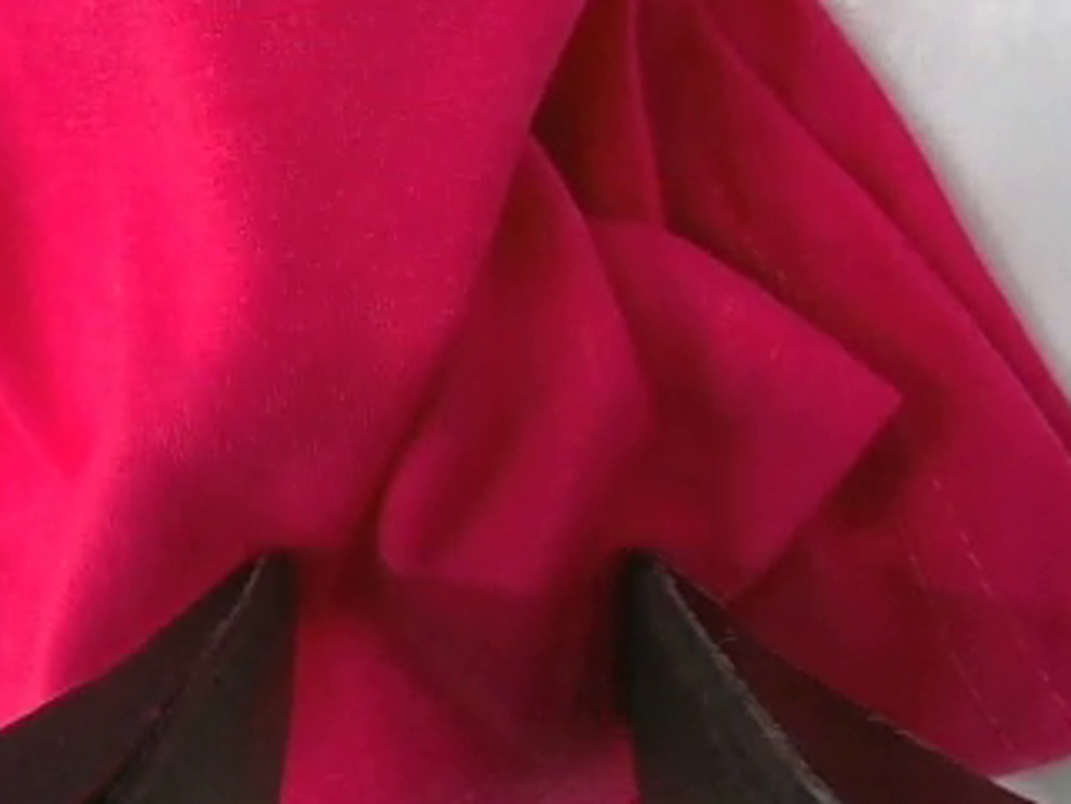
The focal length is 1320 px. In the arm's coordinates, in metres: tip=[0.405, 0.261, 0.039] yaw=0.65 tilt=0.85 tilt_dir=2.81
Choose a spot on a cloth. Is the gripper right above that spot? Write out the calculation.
Cloth: pixel (208, 145)
Spot straight below the gripper: (454, 592)
Offset right in the image ≈ -0.012 m
Offset up in the image ≈ 0.049 m
Image right, in the arm's axes = (cos(yaw), sin(yaw)) = (cos(0.65), sin(0.65)) = (0.796, 0.605)
Image up, in the arm's axes = (-sin(yaw), cos(yaw)) = (-0.605, 0.796)
Move = offset right · image right + offset up · image up = -0.012 · (0.796, 0.605) + 0.049 · (-0.605, 0.796) = (-0.039, 0.032) m
New position = tip + move = (0.405, 0.261) + (-0.039, 0.032) = (0.366, 0.293) m
Length of the move = √((-0.039)² + 0.032²) = 0.050 m
Lined up (within 0.02 m)? 0.050 ≥ 0.02, so no
